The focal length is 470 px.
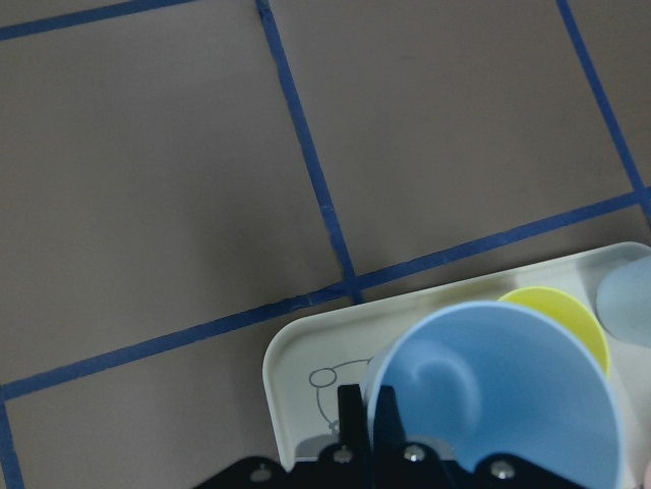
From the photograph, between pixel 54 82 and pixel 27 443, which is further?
pixel 54 82

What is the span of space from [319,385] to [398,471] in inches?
8.18

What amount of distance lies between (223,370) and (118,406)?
0.068m

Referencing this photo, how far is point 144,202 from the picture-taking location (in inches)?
12.55

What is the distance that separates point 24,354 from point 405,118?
30.2 cm

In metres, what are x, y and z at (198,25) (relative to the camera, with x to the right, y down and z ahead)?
(-0.094, -0.160, 0.342)

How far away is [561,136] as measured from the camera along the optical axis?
36.5cm

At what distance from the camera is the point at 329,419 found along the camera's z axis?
0.308 m

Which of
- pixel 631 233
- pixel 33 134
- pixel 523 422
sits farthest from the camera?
pixel 631 233

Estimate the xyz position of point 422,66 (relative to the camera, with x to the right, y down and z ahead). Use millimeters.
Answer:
(72, -136, 359)

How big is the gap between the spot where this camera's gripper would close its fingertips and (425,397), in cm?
6.8

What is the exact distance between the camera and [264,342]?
0.315m

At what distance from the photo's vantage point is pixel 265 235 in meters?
0.325

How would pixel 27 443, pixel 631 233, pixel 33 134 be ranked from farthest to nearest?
pixel 631 233, pixel 33 134, pixel 27 443

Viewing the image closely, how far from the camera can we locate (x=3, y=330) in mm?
296

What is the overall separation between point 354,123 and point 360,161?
29 mm

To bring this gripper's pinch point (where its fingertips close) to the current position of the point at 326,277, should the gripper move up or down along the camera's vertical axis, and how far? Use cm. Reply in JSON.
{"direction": "up", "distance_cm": 3.6}

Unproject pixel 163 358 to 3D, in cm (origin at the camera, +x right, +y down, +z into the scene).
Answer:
(-10.7, 7.2, 30.5)

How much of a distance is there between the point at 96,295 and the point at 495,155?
29.9cm

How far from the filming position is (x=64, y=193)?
0.313 metres

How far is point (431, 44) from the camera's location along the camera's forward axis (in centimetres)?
36.3

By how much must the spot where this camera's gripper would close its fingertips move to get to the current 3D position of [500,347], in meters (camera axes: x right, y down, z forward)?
(0.056, -0.017, 0.027)

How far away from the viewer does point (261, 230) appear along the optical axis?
326mm

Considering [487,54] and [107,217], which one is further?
[487,54]

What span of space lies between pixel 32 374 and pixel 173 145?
0.172 metres

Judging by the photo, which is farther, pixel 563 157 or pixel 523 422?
pixel 563 157

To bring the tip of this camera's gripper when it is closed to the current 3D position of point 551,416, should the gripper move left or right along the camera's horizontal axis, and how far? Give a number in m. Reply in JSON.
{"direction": "right", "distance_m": 0.069}
